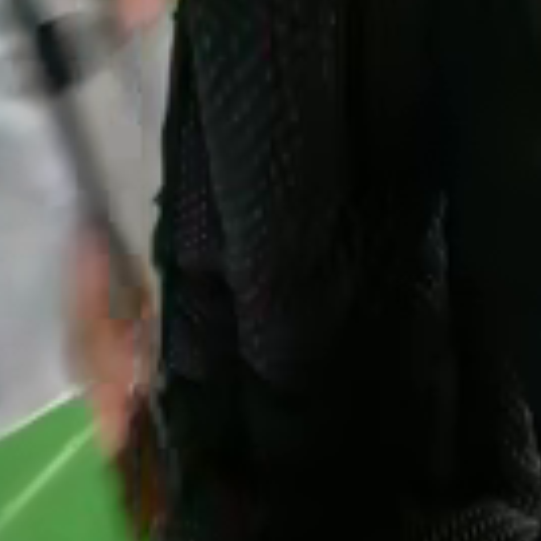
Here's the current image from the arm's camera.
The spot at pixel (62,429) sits 128 cm from the camera.
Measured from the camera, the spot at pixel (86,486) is 132 cm away.
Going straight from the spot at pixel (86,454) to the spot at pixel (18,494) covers 16 cm.
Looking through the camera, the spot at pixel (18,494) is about 124 cm away.
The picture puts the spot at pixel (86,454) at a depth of 132 cm.
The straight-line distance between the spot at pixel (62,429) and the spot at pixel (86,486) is 11 cm.
